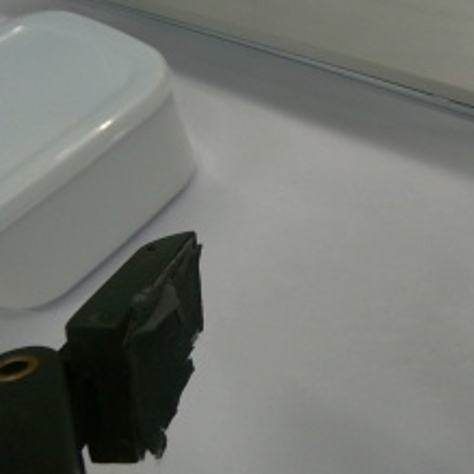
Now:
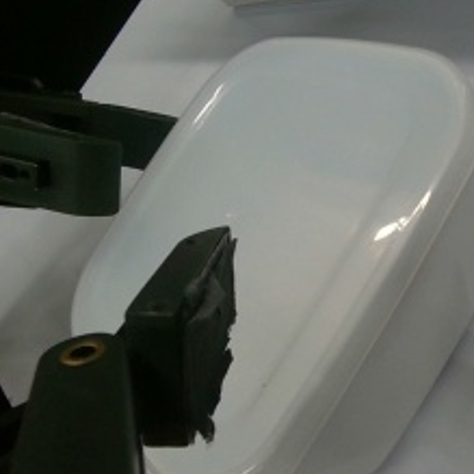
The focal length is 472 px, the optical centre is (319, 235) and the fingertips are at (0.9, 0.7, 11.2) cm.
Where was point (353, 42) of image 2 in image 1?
[116, 30]
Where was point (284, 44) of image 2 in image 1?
[74, 18]
